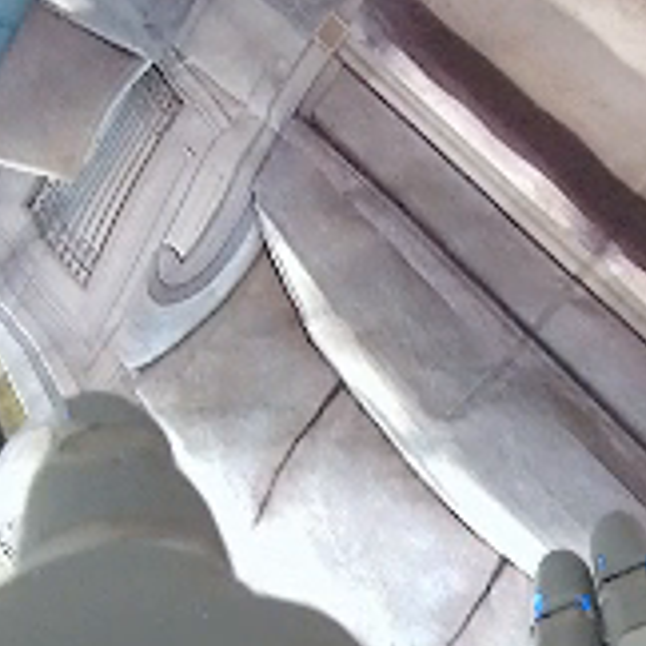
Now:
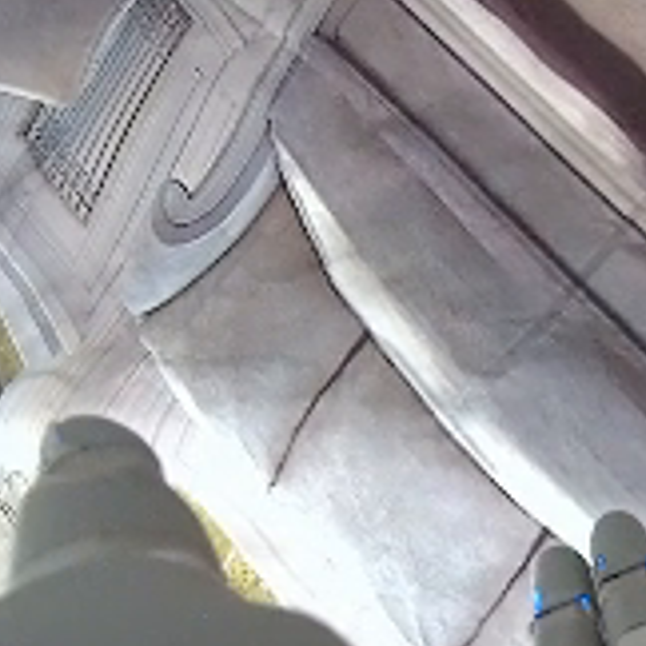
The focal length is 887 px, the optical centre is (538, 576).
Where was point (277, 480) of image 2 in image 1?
[260, 517]
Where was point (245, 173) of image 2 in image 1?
[231, 238]
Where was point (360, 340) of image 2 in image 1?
[335, 389]
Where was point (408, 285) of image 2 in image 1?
[378, 337]
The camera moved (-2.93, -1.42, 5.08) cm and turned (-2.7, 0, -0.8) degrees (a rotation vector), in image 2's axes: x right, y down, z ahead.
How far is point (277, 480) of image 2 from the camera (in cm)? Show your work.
Match in image 1: (260, 517)
Lens distortion: small, but non-square pixels can throw off triangulation
Estimated depth ≈ 67.2 cm
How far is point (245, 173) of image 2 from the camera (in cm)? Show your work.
Match in image 1: (231, 238)
Lens distortion: small, but non-square pixels can throw off triangulation
Estimated depth ≈ 69.7 cm
